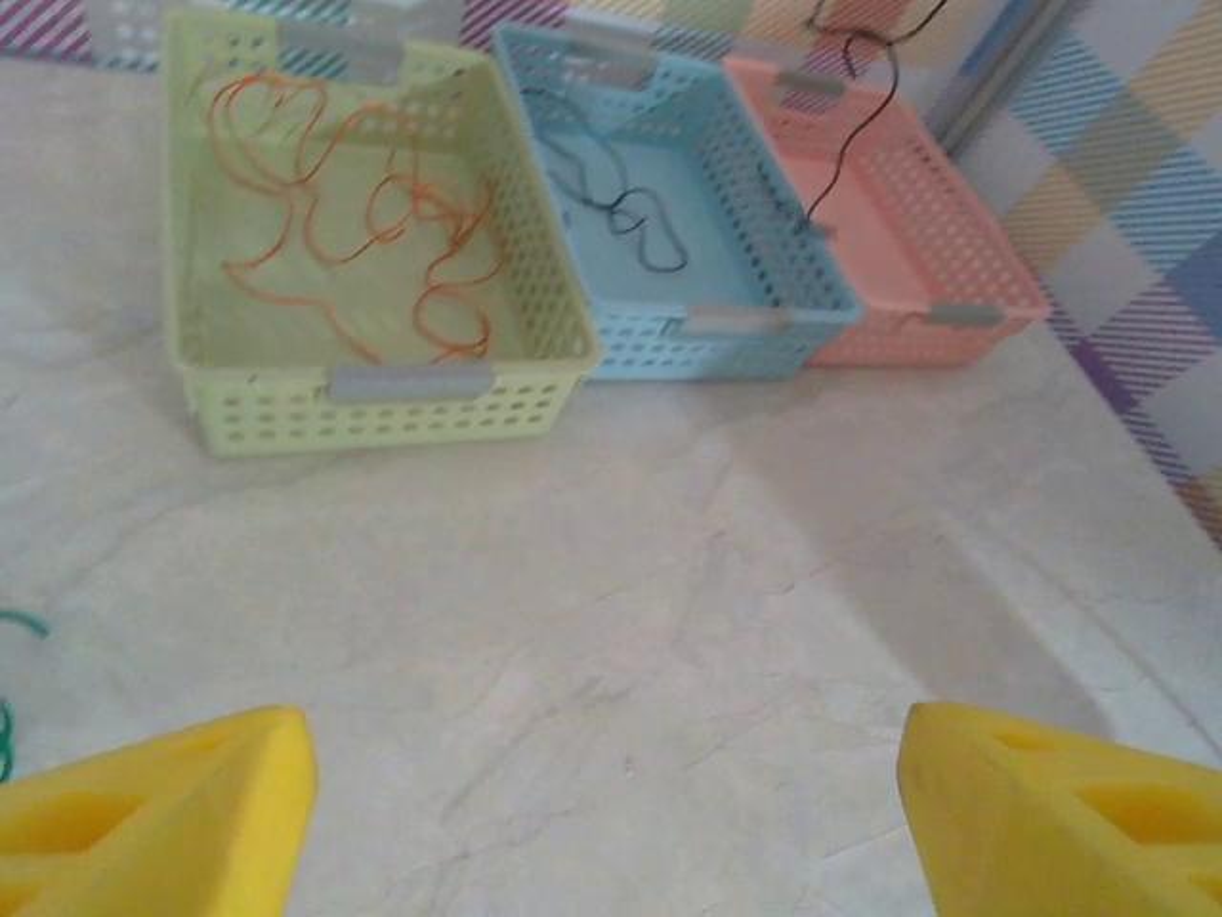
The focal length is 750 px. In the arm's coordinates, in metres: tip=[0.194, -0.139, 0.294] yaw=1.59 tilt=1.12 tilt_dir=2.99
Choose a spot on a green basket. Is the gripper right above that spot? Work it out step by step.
Green basket: pixel (273, 381)
Where the gripper would land: below the picture
Offset right in the picture ≈ -0.085 m
Offset up in the picture ≈ 0.199 m
Picture right, in the arm's axes = (cos(yaw), sin(yaw)) = (cos(1.59), sin(1.59)) = (-0.019, 1.000)
Picture up, in the arm's axes = (-sin(yaw), cos(yaw)) = (-1.000, -0.019)
Move = offset right × picture right + offset up × picture up = -0.085 × (-0.019, 1.000) + 0.199 × (-1.000, -0.019) = (-0.197, -0.089) m
Target = tip + move = (0.194, -0.139) + (-0.197, -0.089) = (-0.003, -0.228) m
Distance to move = √((-0.197)² + (-0.089)²) = 0.216 m
Lined up (within 0.02 m)? 0.216 ≥ 0.02, so no
